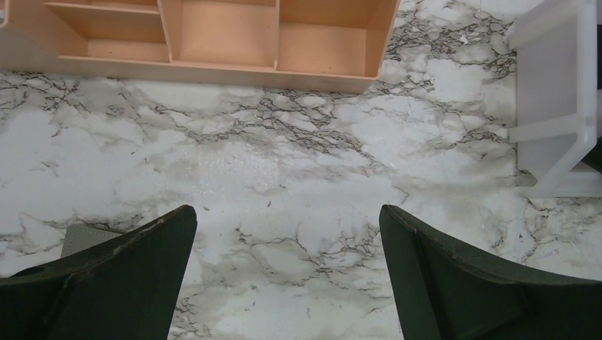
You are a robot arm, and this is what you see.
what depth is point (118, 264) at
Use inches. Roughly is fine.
approximately 3 inches
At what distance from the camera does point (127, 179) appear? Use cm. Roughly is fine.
approximately 28 centimeters
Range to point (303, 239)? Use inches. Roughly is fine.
approximately 11 inches
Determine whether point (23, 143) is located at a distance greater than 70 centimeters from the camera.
no
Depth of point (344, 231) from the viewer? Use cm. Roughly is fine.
approximately 29 centimeters
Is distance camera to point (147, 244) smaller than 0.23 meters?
yes
